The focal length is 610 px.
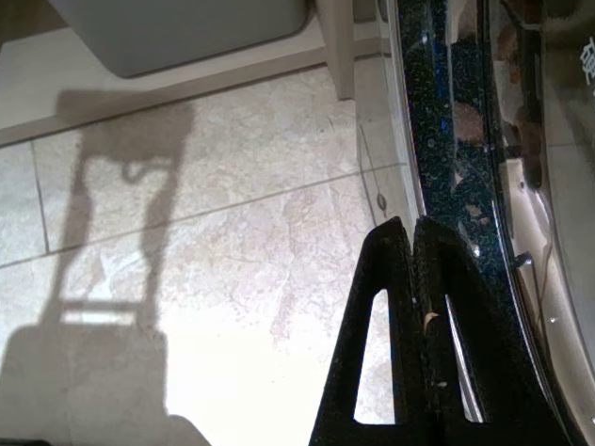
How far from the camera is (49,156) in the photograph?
2.438ft

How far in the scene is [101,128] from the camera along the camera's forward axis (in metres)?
0.747

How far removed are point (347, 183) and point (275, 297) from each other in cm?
15.3

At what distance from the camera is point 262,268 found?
67.9 centimetres

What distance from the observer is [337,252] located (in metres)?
0.676

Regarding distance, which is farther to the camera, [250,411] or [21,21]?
[21,21]

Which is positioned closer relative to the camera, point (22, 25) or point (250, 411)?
point (250, 411)

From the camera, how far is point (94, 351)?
671 mm

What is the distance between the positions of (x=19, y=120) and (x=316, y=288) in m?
0.378

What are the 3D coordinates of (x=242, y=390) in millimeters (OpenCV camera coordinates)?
(-55, 175, 643)

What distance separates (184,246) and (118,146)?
0.479ft

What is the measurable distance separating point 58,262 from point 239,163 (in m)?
0.226

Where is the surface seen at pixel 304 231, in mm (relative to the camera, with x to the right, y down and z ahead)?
(10, 10, 687)

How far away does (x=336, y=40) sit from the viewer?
61.4 centimetres

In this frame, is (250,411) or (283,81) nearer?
(250,411)

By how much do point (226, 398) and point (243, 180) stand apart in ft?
0.792

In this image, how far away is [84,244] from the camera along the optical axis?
70.8 cm

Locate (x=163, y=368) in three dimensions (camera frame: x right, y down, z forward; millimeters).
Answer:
(-139, 154, 659)

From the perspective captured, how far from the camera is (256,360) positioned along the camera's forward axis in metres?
0.651

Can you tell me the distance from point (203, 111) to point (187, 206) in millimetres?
117

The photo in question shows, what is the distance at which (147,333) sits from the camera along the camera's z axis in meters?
0.671
